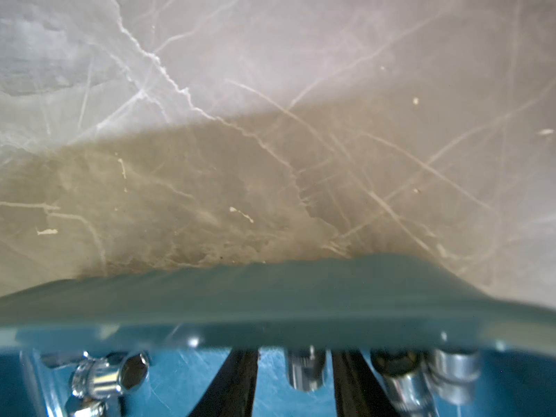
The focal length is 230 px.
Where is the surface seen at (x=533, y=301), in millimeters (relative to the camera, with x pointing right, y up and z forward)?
(104, -35, 90)

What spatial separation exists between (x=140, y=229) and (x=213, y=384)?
0.079 m

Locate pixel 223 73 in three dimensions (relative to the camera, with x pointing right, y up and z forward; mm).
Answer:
(-23, 53, 101)

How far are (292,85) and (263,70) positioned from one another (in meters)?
0.013

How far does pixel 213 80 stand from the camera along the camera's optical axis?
102 mm

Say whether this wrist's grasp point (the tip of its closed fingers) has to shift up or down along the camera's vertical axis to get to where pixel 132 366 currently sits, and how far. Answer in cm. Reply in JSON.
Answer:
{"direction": "down", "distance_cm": 1.9}

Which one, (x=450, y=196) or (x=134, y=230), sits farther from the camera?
(x=134, y=230)

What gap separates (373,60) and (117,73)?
0.111 m

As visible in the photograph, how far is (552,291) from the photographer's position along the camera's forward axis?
0.089 metres

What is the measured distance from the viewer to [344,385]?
0.069m

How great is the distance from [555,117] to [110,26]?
0.600 feet

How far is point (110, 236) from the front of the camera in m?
0.121

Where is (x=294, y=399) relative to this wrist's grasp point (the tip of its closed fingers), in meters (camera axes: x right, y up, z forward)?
(0.003, -0.035, 0.018)

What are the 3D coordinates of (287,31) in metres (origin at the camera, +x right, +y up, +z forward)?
(0.004, 0.066, 0.094)

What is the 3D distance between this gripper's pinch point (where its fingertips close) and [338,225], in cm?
4.9

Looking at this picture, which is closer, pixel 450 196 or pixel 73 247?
pixel 450 196

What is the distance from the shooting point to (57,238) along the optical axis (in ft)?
0.417

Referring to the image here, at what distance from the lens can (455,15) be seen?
84 millimetres

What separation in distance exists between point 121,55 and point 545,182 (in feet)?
0.594

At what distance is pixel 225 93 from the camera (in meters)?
0.102

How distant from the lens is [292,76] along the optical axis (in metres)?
0.096

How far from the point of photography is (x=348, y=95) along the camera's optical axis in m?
0.093

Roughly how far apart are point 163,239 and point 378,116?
110 millimetres

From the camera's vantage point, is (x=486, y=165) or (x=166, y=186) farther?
(x=166, y=186)

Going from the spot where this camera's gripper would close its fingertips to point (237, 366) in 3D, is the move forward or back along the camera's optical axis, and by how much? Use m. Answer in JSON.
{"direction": "back", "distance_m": 0.021}
